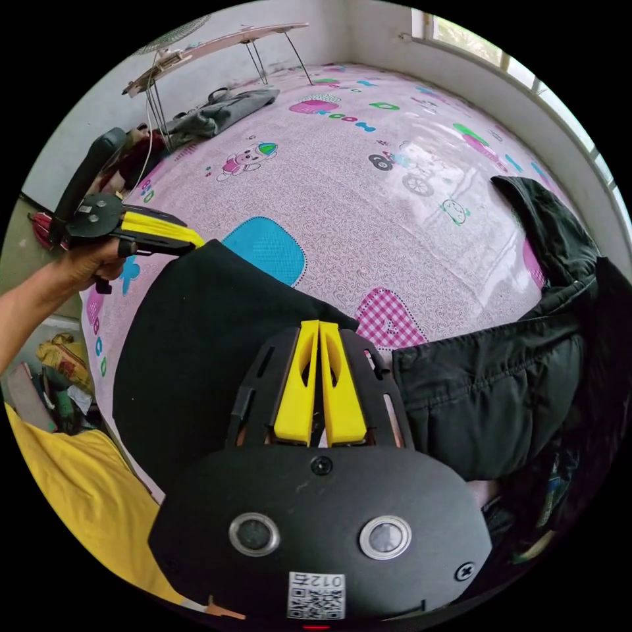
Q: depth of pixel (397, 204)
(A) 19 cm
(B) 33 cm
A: A
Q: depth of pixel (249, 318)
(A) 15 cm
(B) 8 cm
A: A
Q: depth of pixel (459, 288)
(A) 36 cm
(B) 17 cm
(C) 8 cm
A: B
